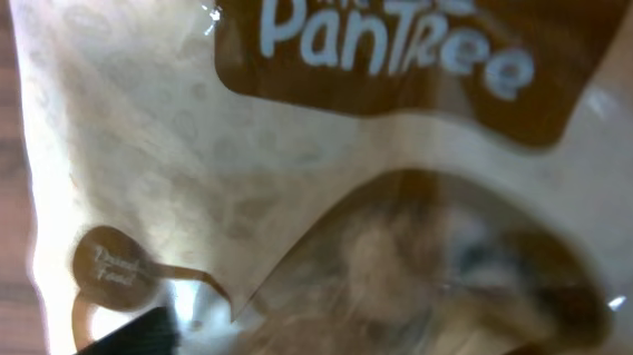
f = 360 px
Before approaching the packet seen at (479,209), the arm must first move four centimetres to the right and three centimetres up.
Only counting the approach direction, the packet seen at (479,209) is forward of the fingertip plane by one centimetre.
